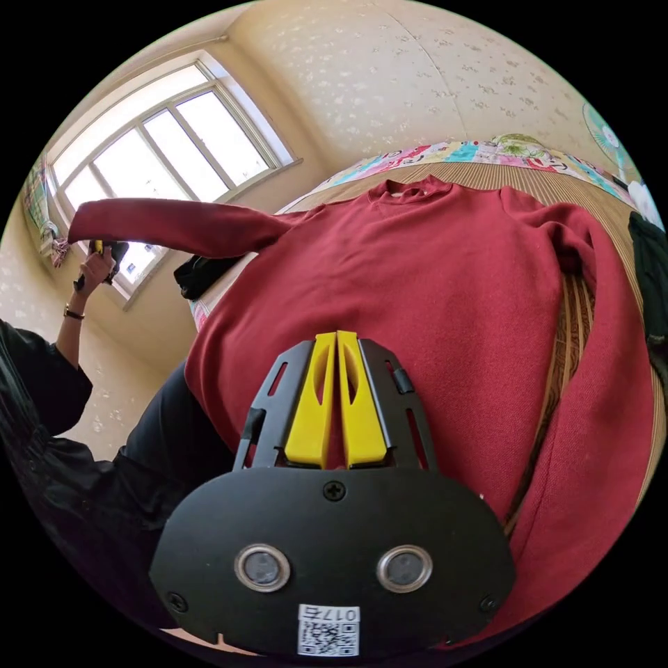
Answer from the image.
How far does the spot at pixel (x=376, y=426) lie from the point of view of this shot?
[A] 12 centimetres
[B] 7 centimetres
B
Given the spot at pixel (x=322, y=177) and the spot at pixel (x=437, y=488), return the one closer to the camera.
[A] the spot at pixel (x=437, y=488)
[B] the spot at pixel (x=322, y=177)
A
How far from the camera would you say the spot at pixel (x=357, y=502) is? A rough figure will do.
4 centimetres
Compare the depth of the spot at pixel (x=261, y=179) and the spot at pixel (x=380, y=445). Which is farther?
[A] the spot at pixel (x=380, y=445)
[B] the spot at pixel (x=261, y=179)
B
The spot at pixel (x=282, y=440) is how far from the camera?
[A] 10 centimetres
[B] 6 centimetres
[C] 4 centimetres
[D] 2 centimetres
B
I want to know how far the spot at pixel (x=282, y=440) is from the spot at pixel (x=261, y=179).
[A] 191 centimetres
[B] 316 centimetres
A
